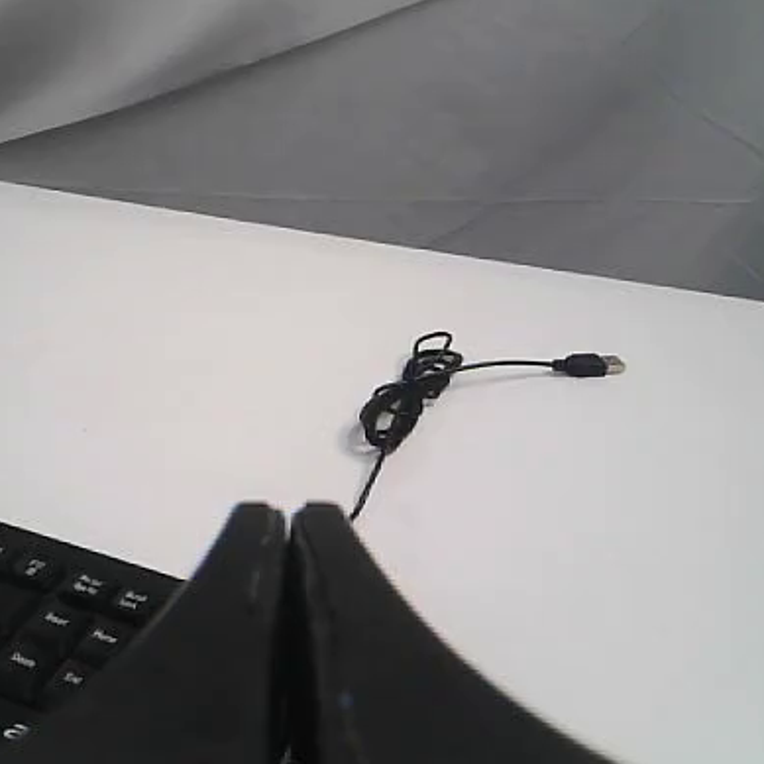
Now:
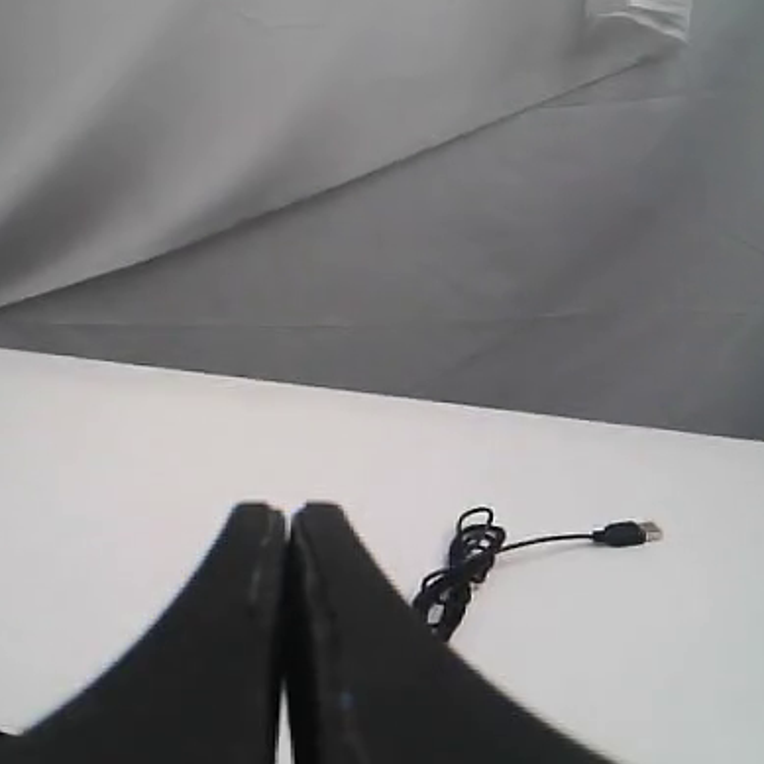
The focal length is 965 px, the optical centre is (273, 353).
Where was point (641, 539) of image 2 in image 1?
[602, 371]
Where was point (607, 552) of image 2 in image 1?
[568, 382]
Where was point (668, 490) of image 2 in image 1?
[632, 332]
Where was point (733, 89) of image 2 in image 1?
out of view
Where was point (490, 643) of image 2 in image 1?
[439, 456]
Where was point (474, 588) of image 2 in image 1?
[427, 403]
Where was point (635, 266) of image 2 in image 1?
[610, 147]
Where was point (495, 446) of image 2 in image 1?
[459, 287]
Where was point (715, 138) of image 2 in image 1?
[705, 11]
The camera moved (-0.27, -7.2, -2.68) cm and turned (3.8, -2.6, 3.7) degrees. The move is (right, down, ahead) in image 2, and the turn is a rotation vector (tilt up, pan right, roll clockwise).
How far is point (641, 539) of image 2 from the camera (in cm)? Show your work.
In image 1: (602, 371)
Lens distortion: small
Without the rotation = (602, 371) rotated by (-3.8, 2.6, -3.7) degrees = (655, 413)
Disparity in y = 413 - 539 = -126 px
Pixels from centre = 413 - 353 = 60 px
Depth = (focal length * move down - pixels from centre * move ahead) / disparity = (965 * (-7.2) - 60 * (-2.68)) / (-126) = (-6948 - (-160.8)) / (-126) = -6787.2 / (-126) = 53.9 cm
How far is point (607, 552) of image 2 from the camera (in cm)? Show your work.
In image 1: (568, 382)
Lens distortion: small
Without the rotation = (568, 382) rotated by (-3.8, 2.6, -3.7) degrees = (621, 426)
Disparity in y = 426 - 552 = -126 px
Pixels from centre = 426 - 353 = 73 px
Depth = (focal length * move down - pixels from centre * move ahead) / disparity = (965 * (-7.2) - 73 * (-2.68)) / (-126) = (-6948 - (-195.64)) / (-126) = -6752.36 / (-126) = 53.6 cm
